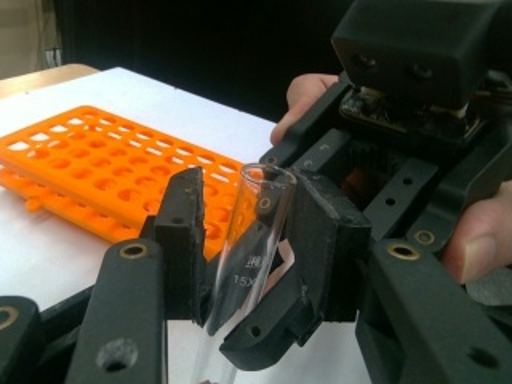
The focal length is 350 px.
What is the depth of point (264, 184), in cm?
8.8
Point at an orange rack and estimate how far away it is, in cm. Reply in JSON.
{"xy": [90, 164], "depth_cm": 28.7}
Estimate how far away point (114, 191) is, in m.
0.261
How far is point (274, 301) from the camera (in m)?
0.091
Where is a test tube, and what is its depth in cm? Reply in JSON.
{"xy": [266, 188], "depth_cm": 8.8}
